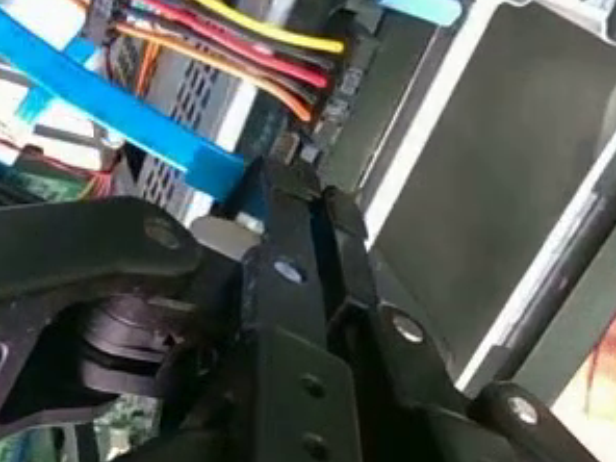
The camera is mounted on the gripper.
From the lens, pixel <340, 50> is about 6.4 in away.
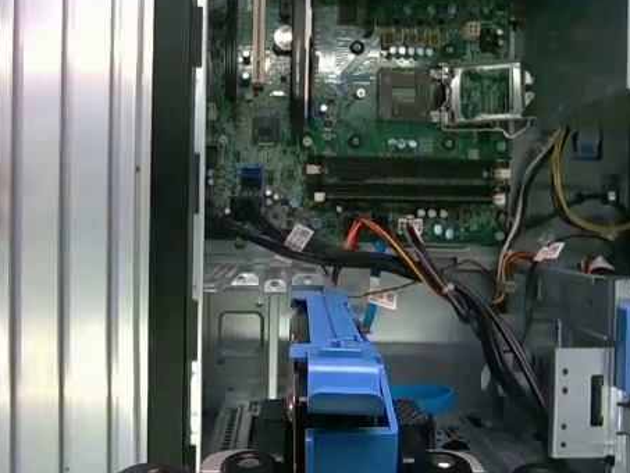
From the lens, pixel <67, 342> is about 17.7 in away.
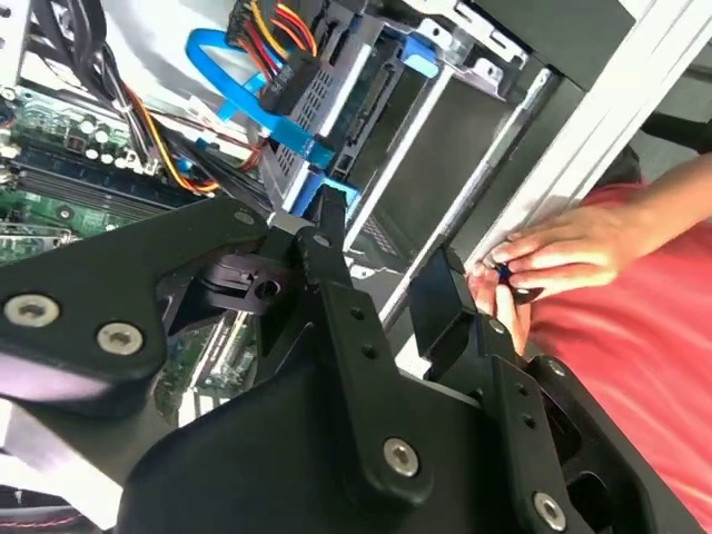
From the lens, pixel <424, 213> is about 11.2 in away.
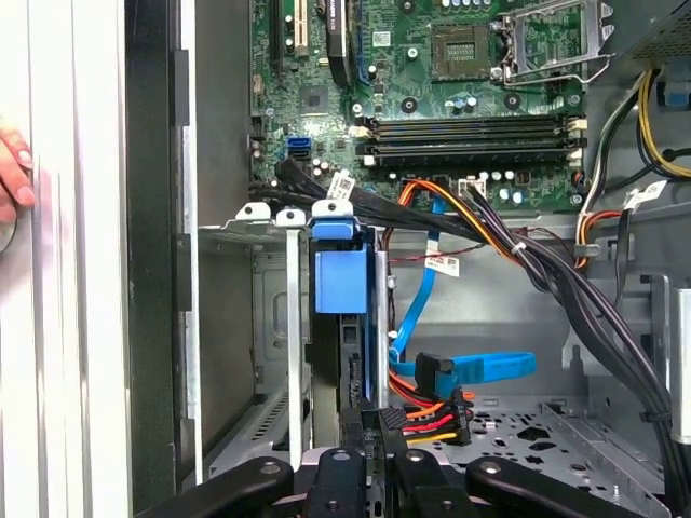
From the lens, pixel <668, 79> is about 12.1 in away.
